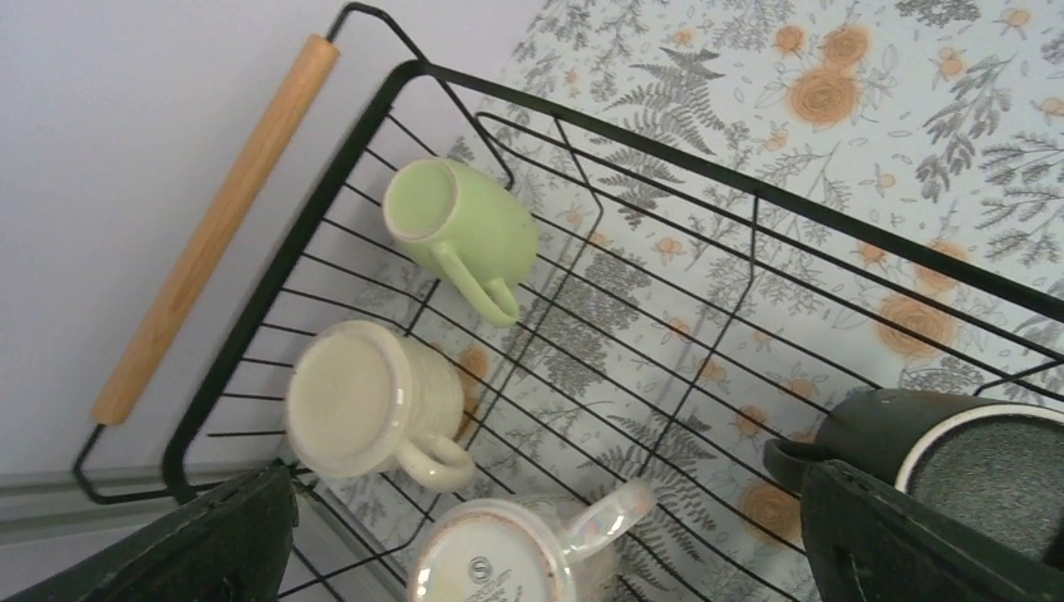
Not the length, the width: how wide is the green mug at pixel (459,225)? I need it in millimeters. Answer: Roughly 76mm.
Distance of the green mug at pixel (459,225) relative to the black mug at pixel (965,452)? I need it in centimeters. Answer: Roughly 26.8cm.
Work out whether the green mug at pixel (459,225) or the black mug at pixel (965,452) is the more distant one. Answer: The green mug.
